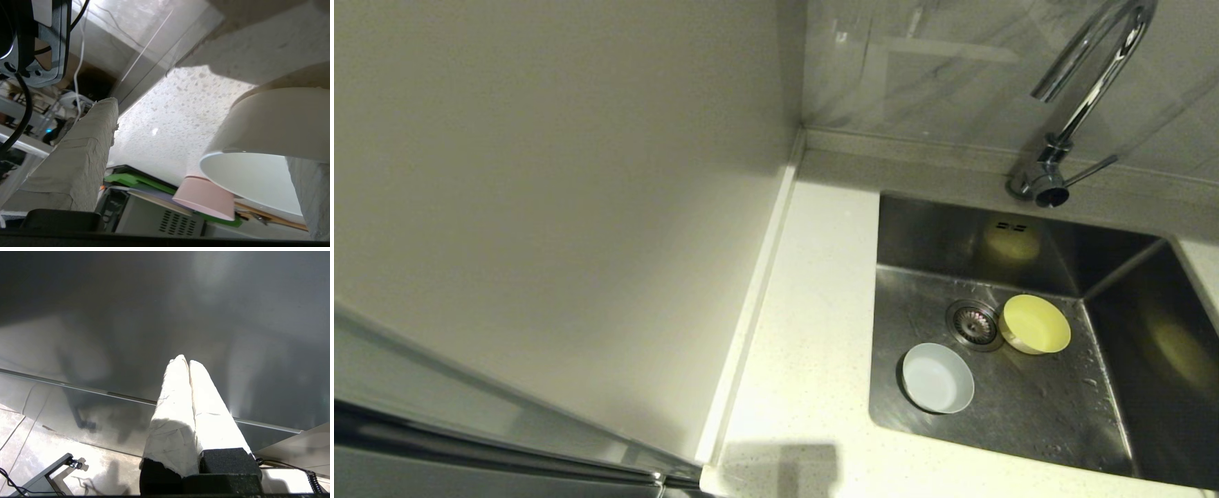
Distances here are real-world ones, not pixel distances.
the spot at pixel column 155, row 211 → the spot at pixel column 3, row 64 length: 806 mm.
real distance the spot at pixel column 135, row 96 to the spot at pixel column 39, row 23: 113 mm.
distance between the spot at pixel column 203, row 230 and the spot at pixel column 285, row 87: 942 mm.
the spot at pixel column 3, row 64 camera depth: 227 mm.
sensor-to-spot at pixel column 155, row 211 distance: 904 mm.
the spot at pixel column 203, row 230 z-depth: 931 mm.
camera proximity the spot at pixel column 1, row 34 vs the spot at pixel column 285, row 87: The spot at pixel column 285, row 87.
